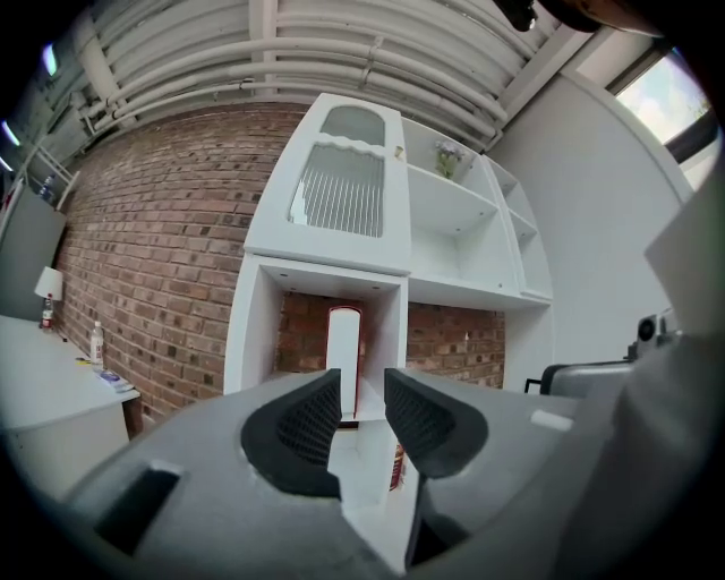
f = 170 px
how far between the spot at column 520, row 308 and the spot at column 240, row 254
Give it in mm. Roughly is fine. Write numbers in words.
one thousand one hundred twenty-four millimetres
how far between the spot at column 272, row 341 and the red book seen at column 342, row 356
Give it in mm. Roughly is fine. Write numbers in words.
two hundred forty-five millimetres
how far between the spot at column 344, row 427 and the spot at column 493, row 338
Give it in mm. Roughly is fine. Write numbers in words.
seven hundred eighty-nine millimetres
